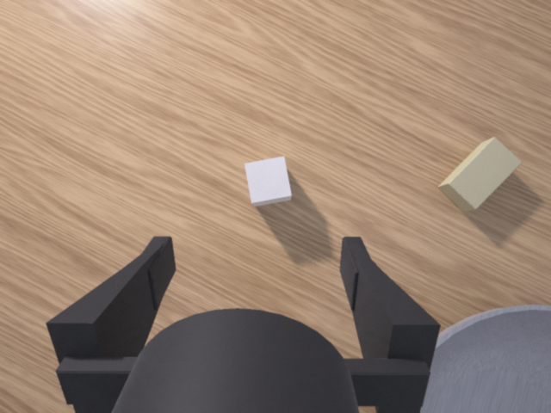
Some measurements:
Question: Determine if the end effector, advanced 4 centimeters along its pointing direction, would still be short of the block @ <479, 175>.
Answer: Yes.

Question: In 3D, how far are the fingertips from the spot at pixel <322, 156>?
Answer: That's about 13.0 centimeters.

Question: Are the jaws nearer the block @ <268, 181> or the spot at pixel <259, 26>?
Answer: Nearer: the block @ <268, 181>

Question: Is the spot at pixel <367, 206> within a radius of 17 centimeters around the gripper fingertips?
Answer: Yes.

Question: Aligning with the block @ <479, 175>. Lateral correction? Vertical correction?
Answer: Go 15.9 centimeters right and 1.2 centimeters up.

